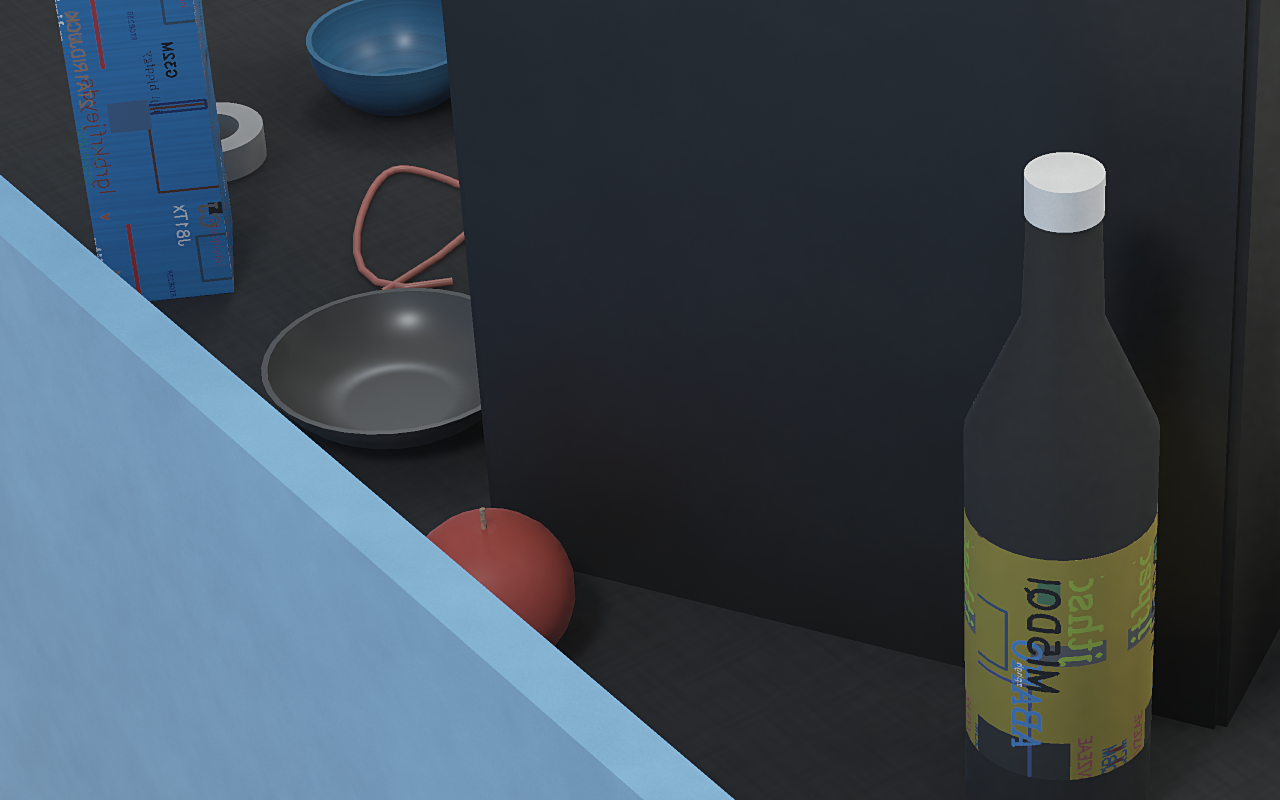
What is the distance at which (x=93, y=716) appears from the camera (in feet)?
4.58

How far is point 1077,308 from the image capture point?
52.10 inches

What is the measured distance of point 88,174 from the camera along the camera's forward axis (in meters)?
1.80

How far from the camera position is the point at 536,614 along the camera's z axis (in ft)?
5.01

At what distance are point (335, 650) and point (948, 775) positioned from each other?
0.41 meters

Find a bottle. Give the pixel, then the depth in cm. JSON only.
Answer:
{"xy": [1060, 525], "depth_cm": 135.1}

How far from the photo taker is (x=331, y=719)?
1.18 metres

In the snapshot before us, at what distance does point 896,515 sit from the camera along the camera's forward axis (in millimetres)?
1520

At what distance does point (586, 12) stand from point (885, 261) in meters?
0.16

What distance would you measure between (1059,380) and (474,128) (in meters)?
0.31

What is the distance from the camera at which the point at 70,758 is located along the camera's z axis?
1444mm

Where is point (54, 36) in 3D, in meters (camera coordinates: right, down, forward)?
(-0.348, -0.216, 2.097)

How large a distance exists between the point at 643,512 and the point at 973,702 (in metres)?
0.22

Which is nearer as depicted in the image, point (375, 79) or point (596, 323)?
point (596, 323)

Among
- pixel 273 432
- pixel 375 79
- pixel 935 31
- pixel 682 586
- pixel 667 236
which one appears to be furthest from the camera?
pixel 375 79

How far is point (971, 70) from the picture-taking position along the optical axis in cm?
138.1

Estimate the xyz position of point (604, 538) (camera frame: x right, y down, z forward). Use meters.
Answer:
(-0.016, 0.063, 1.605)

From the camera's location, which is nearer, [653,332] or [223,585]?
[223,585]
